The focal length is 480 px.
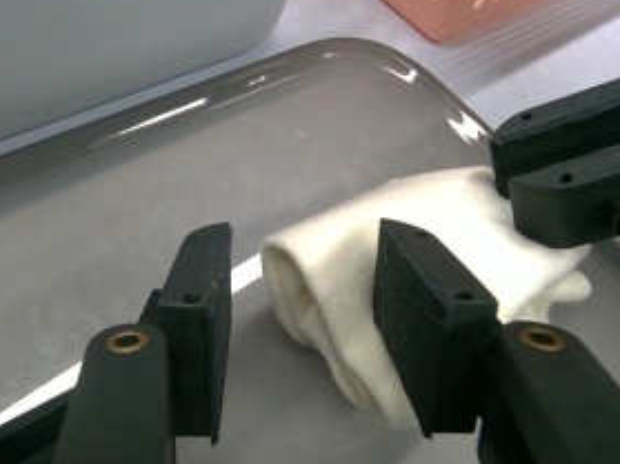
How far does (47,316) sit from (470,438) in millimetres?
111

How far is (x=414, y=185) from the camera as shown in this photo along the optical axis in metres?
0.121

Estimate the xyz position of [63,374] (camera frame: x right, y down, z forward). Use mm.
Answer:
(-59, 34, 109)

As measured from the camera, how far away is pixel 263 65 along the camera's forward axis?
18.0cm

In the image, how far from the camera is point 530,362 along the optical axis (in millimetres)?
65

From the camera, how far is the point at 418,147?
18.1 centimetres

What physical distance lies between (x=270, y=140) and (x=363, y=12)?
9.5 cm

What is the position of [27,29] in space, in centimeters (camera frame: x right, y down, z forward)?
(-7.0, -5.0, 11.2)

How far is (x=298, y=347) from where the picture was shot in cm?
12.9

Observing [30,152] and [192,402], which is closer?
[192,402]

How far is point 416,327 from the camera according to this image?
3.13 inches

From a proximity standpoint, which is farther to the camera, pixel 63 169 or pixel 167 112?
pixel 167 112

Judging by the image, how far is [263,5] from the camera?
170mm

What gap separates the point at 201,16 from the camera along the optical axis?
151 mm

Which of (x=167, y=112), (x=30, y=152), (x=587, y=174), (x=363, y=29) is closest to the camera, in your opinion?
(x=587, y=174)

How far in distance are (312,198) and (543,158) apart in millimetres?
65

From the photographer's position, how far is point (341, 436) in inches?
4.75

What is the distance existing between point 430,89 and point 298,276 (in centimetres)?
12.5

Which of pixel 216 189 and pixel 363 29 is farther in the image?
pixel 363 29

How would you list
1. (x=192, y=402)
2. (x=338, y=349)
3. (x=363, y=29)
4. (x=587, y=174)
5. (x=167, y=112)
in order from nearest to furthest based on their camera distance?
1. (x=192, y=402)
2. (x=338, y=349)
3. (x=587, y=174)
4. (x=167, y=112)
5. (x=363, y=29)

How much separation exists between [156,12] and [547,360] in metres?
0.132

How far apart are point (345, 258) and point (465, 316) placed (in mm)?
32

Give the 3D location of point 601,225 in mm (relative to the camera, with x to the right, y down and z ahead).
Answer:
(67, -2, 120)
